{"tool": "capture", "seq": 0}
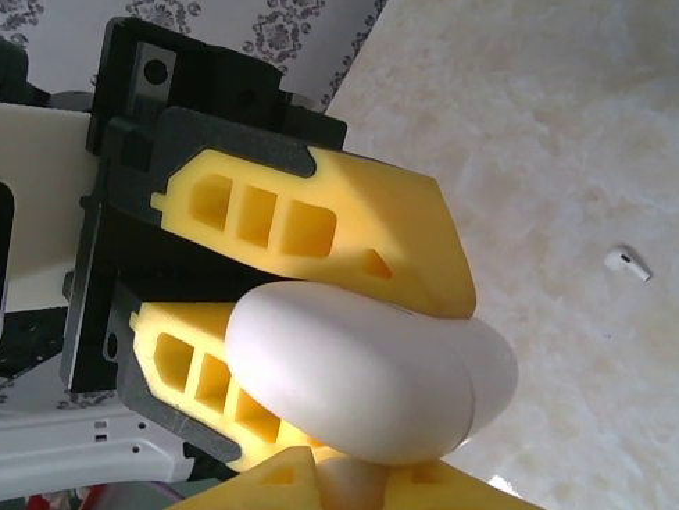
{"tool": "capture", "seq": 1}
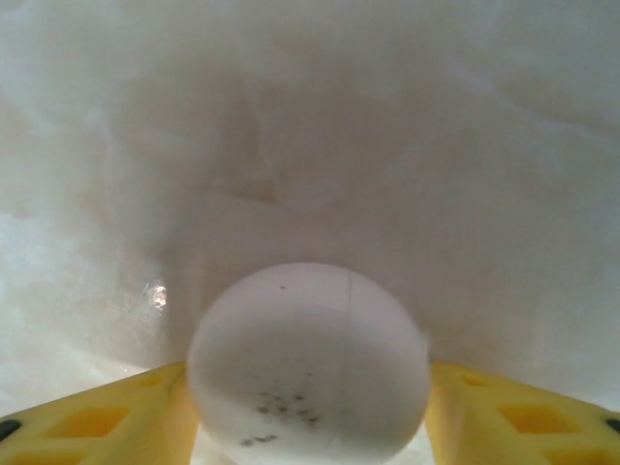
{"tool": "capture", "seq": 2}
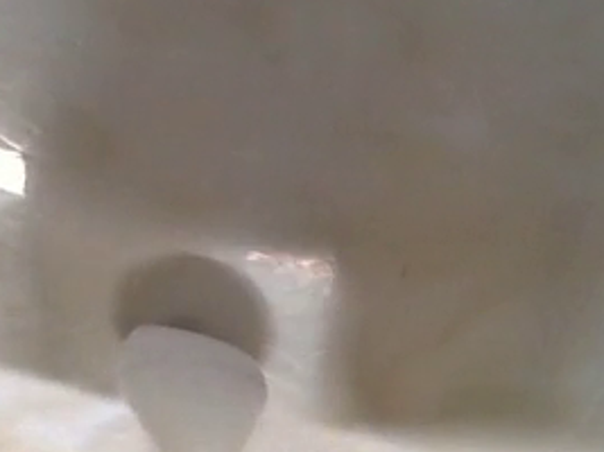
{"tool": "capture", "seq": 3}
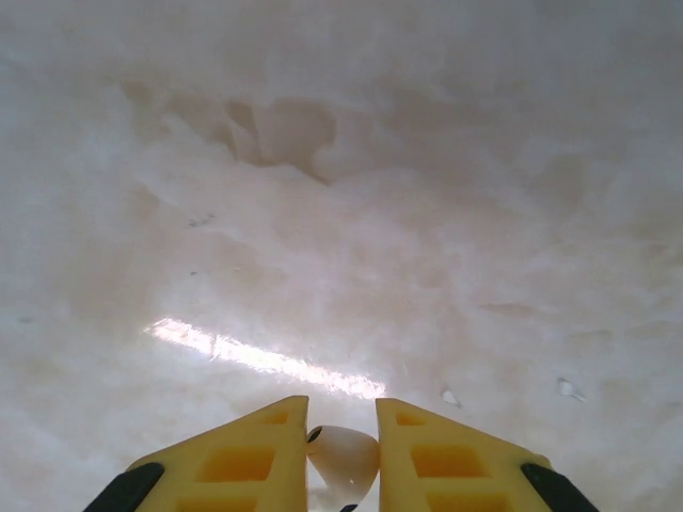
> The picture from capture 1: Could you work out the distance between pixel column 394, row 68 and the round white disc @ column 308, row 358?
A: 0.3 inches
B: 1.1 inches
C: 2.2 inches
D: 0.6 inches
C
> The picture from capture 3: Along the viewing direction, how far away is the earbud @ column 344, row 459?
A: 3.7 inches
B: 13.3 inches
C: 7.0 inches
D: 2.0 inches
A
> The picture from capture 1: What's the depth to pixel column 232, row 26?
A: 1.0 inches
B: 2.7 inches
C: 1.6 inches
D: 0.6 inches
B
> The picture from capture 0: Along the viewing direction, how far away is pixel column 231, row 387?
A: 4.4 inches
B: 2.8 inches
A
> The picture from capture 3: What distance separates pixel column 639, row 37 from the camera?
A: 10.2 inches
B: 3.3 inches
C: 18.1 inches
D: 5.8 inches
D
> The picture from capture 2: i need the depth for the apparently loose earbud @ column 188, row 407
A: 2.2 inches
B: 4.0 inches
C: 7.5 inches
B
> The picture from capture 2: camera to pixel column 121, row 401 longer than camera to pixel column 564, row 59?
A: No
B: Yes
B
